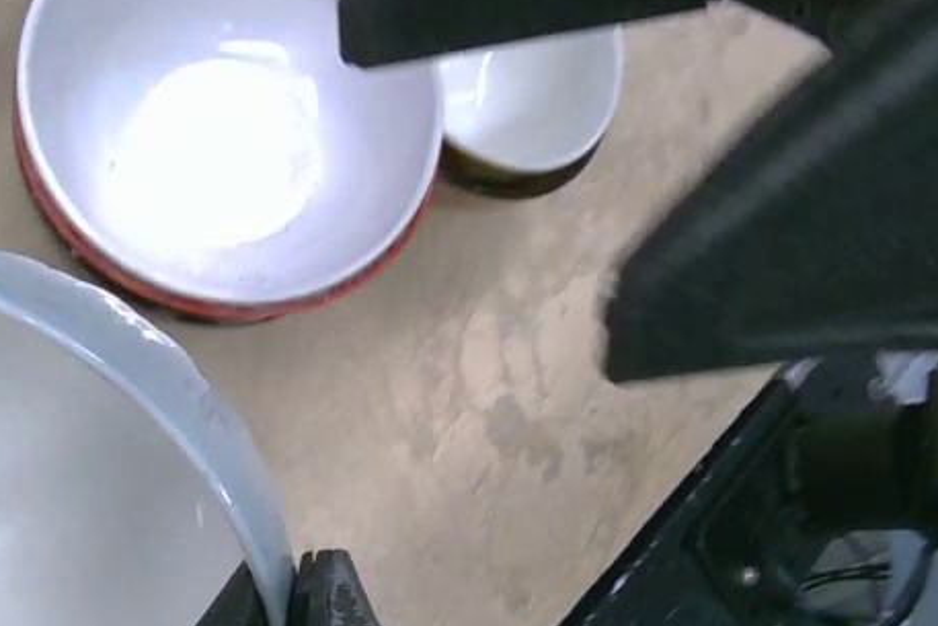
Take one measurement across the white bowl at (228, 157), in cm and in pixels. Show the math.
True size ≈ 11.0 cm
Opposite edges: (17, 118), (440, 118)
Size in the image = 440 - 17 = 423 px
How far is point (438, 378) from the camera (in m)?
0.373
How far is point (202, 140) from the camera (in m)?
0.269
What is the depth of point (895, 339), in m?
0.090
